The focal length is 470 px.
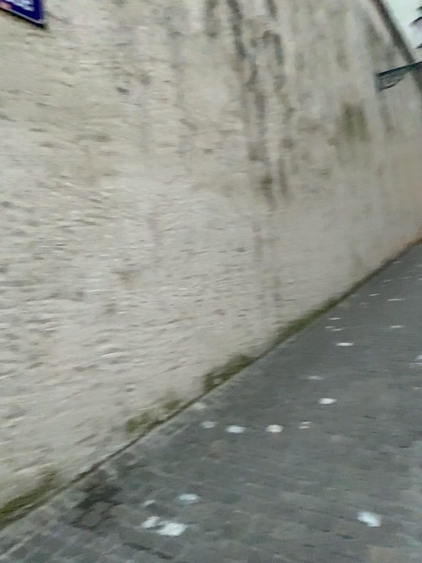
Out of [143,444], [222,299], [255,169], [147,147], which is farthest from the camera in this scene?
[255,169]

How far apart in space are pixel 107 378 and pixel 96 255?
72 cm

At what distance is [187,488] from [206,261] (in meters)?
1.72

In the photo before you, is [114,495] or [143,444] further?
[143,444]

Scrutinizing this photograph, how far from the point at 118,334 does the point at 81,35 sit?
1781mm

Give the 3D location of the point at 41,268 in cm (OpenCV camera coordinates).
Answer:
(-86, -4, 240)

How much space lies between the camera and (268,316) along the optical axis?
4391mm

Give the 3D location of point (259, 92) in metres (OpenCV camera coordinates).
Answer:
(0.48, -1.78, 4.54)

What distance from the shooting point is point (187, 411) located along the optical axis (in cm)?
326

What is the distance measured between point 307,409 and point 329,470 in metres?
0.76

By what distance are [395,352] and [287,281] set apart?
4.07 ft

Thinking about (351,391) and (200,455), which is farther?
(351,391)

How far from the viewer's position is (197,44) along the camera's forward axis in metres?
3.76

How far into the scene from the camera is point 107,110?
288cm

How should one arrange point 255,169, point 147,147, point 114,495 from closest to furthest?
point 114,495 < point 147,147 < point 255,169

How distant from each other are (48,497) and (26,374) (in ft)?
2.05

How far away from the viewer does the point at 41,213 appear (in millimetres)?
2430

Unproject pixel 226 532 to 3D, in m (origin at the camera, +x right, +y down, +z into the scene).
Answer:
(0.07, 1.12, 2.04)

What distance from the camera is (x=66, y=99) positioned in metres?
2.62

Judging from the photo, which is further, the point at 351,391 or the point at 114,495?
the point at 351,391

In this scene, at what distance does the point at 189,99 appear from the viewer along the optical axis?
3607 mm

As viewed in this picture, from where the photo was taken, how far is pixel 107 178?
2.85 m

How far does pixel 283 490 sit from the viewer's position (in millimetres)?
2309
